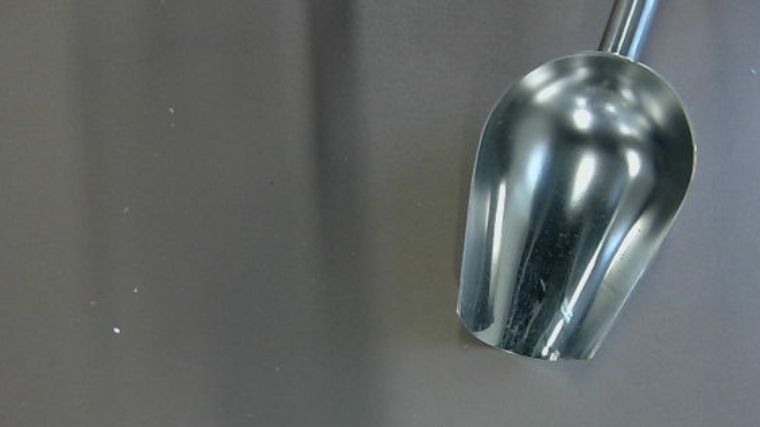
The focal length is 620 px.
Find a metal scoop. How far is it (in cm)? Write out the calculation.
Location: (573, 206)
Opposite edges: (489, 116), (688, 183)
Size in the image = √((688 − 489)² + (183 − 116)²) = 210 px
Real size ≈ 9.4 cm
Depth = focal length × real size ÷ size in the image = 620 × 9.4 ÷ 210 = 27.8 cm
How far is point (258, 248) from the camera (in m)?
0.328
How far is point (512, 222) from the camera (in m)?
0.298
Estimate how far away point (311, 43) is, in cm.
32.7
